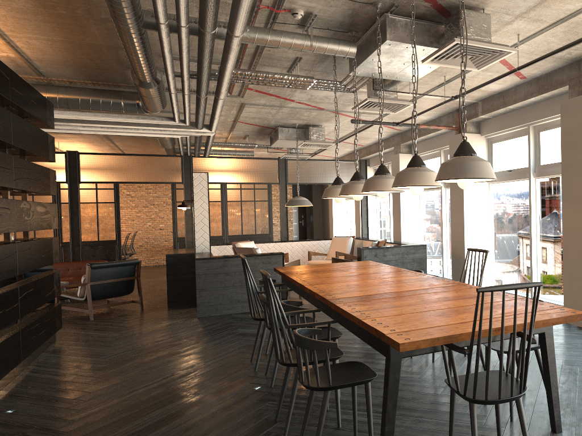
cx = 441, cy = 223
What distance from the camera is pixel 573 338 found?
16.4 feet

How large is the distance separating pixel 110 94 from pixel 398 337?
575 centimetres

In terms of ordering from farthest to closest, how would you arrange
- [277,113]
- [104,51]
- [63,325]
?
1. [277,113]
2. [63,325]
3. [104,51]

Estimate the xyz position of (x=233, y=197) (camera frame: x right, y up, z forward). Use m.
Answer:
(-5.07, 0.61, 11.54)

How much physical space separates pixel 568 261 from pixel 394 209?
5.63 m

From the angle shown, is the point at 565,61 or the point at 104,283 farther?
the point at 104,283

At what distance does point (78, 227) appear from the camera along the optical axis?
928 centimetres

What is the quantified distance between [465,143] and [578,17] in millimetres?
2361

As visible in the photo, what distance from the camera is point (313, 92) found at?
6644mm

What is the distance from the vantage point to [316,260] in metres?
9.72

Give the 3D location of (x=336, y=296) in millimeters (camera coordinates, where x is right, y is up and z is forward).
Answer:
(-752, -531, 3421)

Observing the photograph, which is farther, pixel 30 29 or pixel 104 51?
pixel 104 51

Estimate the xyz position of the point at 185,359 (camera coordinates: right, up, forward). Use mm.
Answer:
(-2494, -1338, 4615)

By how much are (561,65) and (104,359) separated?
230 inches

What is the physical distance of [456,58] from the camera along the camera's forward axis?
4116 millimetres

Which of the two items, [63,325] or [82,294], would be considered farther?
[82,294]

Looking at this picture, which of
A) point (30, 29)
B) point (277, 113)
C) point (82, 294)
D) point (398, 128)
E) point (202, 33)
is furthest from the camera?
point (398, 128)

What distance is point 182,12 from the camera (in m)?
3.07

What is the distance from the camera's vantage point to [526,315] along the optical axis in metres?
2.29

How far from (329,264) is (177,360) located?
5.90 feet

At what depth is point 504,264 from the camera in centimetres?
776

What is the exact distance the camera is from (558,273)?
21.7ft

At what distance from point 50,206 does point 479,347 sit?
545cm
